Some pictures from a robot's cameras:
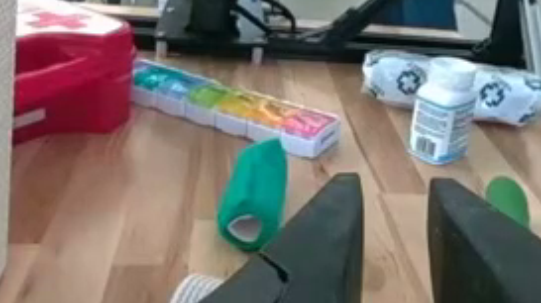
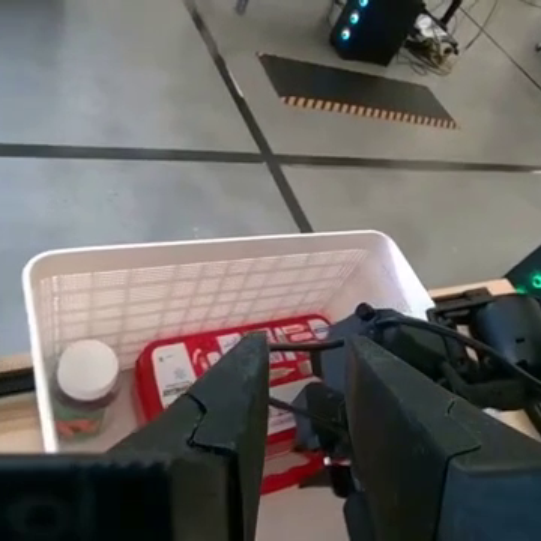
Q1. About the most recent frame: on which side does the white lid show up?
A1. Left.

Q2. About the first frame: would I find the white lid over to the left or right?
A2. Right.

